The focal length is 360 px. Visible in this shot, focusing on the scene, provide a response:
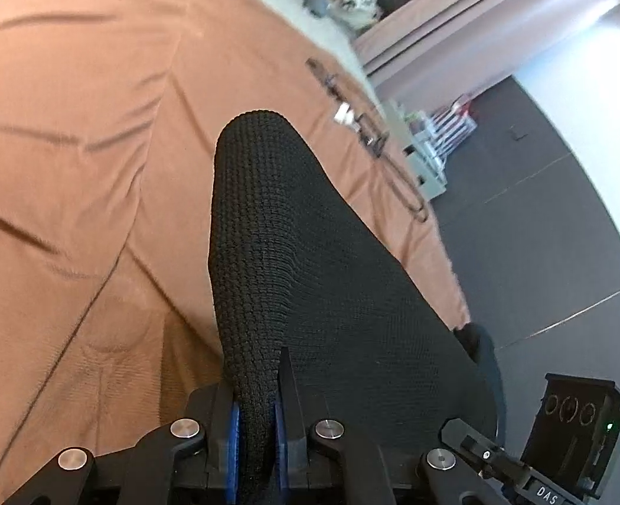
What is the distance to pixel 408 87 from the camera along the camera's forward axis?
65.62 inches

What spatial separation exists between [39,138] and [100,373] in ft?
0.548

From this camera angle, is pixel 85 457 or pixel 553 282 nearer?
pixel 85 457

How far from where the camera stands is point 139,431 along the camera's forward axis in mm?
174

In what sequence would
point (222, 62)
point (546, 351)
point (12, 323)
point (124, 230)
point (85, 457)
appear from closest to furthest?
point (85, 457) < point (12, 323) < point (124, 230) < point (222, 62) < point (546, 351)

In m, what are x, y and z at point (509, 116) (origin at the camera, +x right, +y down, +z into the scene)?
(1.133, -0.741, 1.695)

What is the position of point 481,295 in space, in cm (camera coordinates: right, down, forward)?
(81.6, 19.6, 156.8)

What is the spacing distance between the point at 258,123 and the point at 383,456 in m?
0.128

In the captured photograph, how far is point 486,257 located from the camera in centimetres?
160.4

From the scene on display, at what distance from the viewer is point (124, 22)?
30.5 cm

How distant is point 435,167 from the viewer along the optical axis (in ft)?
5.754

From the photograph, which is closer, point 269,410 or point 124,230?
point 269,410

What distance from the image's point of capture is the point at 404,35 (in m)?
1.396

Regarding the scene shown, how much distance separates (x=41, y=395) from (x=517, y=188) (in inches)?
75.48

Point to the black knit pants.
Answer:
(296, 266)

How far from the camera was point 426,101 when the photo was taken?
174.4 centimetres

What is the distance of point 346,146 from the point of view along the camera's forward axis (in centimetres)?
63.3

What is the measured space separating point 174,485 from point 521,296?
1723 mm
